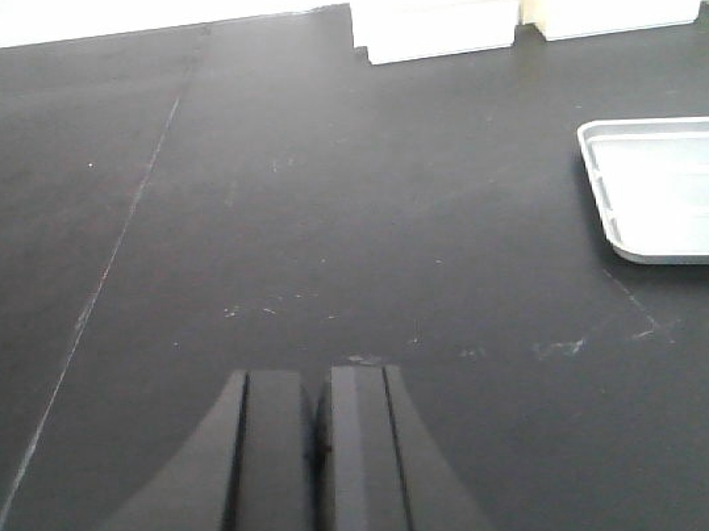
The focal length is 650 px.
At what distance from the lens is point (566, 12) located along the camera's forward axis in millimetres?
566

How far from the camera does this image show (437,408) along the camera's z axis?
0.283 meters

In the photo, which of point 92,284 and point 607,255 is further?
point 92,284

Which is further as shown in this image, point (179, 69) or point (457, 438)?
point (179, 69)

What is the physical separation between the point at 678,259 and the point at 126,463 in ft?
0.910

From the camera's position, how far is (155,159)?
49.8 cm

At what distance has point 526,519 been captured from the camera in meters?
0.241

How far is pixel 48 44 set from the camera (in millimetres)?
764

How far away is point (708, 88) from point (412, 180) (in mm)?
234

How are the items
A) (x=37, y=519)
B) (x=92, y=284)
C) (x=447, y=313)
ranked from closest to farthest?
(x=37, y=519), (x=447, y=313), (x=92, y=284)

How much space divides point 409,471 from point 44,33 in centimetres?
83.2

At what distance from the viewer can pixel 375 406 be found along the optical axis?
10.6cm

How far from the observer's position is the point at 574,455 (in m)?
0.260

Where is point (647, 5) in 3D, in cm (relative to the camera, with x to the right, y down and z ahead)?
(24.9, -22.2, 56.9)

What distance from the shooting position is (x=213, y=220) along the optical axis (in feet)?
1.373

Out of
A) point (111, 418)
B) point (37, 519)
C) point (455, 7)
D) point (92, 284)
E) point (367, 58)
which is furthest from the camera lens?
point (367, 58)

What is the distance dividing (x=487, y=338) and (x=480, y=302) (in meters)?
0.025

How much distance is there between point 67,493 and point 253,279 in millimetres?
145

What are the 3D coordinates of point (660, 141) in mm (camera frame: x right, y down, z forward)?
(195, -79, 427)

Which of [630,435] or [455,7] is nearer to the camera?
[630,435]

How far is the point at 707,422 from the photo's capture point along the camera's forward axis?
0.875ft

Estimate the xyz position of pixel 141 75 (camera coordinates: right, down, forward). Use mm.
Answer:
(-216, -193, 647)

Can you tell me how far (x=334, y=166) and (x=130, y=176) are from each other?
15.5 cm
